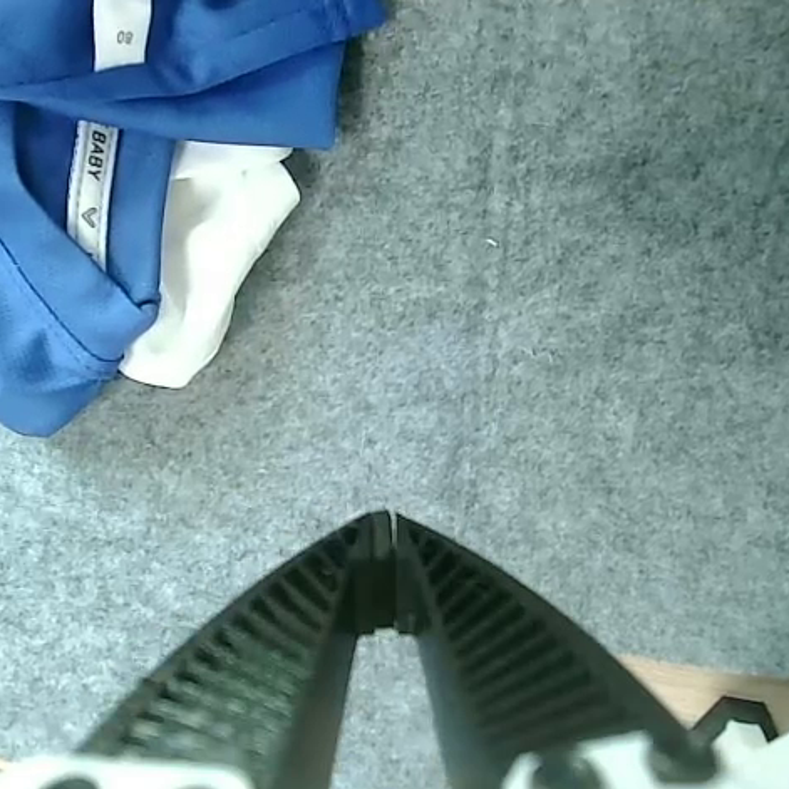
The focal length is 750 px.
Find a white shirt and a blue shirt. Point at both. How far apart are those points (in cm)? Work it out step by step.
White shirt: pixel (213, 252), depth ≈ 22.2 cm
Blue shirt: pixel (20, 252), depth ≈ 20.5 cm
Difference across the image ≈ 4.7 cm
Depth difference = 22.2 - 20.5 = 1.7 cm
Straight-line distance = √(difference across the image² + depth difference²) = √(4.7² + 1.7²) = 5.0 cm
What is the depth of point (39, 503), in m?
0.275
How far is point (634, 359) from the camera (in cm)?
23.1
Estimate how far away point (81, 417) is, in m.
0.266
